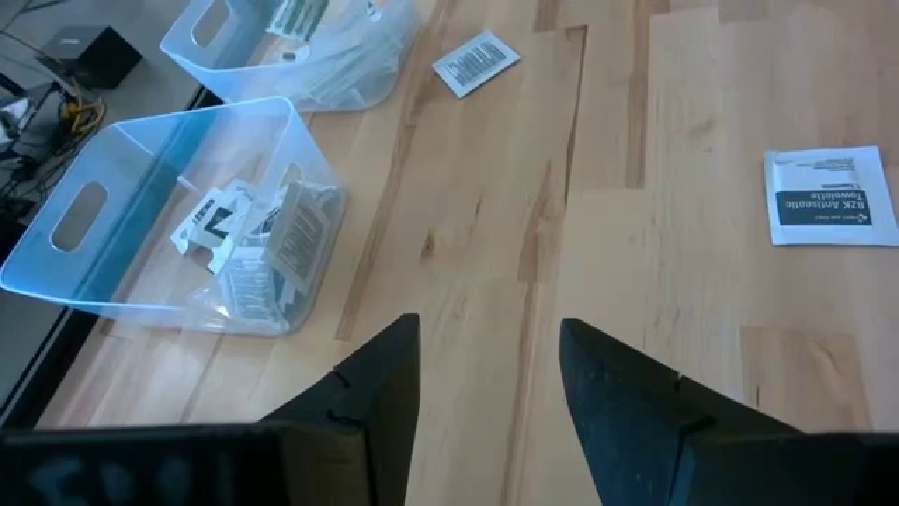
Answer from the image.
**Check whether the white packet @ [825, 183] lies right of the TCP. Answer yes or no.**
yes

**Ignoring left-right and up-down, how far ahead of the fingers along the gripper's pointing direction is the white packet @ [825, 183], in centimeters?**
about 13.1 centimeters

